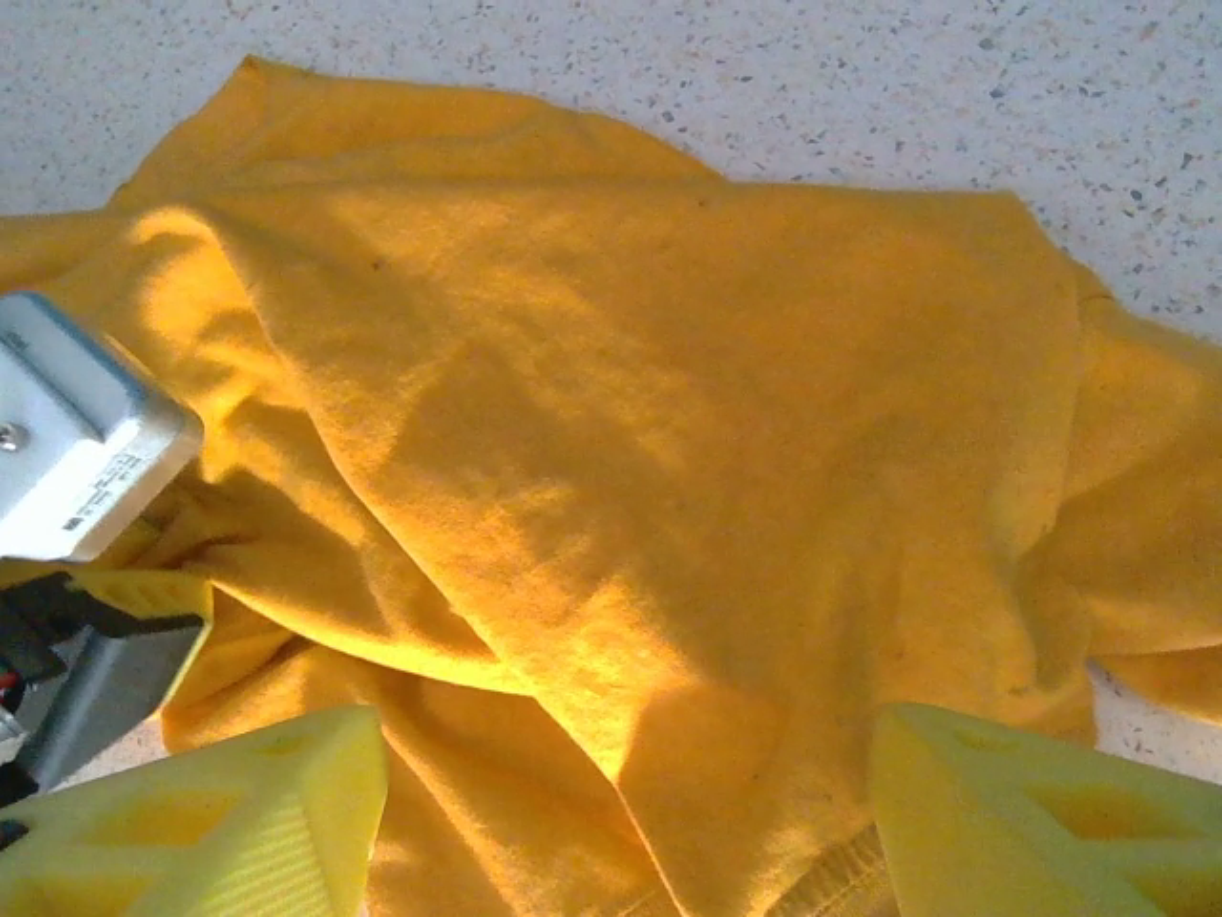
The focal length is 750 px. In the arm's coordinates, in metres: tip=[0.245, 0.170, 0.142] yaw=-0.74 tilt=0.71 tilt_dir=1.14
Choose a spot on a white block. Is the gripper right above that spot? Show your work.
White block: at (77, 449)
Where the gripper would land: (718, 688)
Offset right in the picture ≈ -0.111 m
Offset up in the picture ≈ 0.049 m
Picture right, in the arm's axes = (cos(yaw), sin(yaw)) = (cos(-0.74), sin(-0.74)) = (0.738, -0.674)
Picture up, in the arm's axes = (-sin(yaw), cos(yaw)) = (0.674, 0.738)
Move = offset right * picture right + offset up * picture up = -0.111 * (0.738, -0.674) + 0.049 * (0.674, 0.738) = (-0.049, 0.111) m
Goal = tip + move = (0.245, 0.170) + (-0.049, 0.111) = (0.196, 0.281) m
Distance to move = sqrt((-0.049)^2 + 0.111^2) = 0.121 m
Lined up (within 0.02 m)? 0.121 >= 0.02, so no
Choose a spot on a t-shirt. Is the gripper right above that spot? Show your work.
T-shirt: at (669, 383)
Where the gripper would land: (718, 688)
Offset right in the picture ≈ -0.013 m
Offset up in the picture ≈ 0.081 m
Picture right, in the arm's axes = (cos(yaw), sin(yaw)) = (cos(-0.74), sin(-0.74)) = (0.738, -0.674)
Picture up, in the arm's axes = (-sin(yaw), cos(yaw)) = (0.674, 0.738)
Move = offset right * picture right + offset up * picture up = -0.013 * (0.738, -0.674) + 0.081 * (0.674, 0.738) = (0.045, 0.069) m
Goal = tip + move = (0.245, 0.170) + (0.045, 0.069) = (0.290, 0.239) m
Distance to move = sqrt(0.045^2 + 0.069^2) = 0.082 m
Lined up (within 0.02 m)? 0.082 >= 0.02, so no
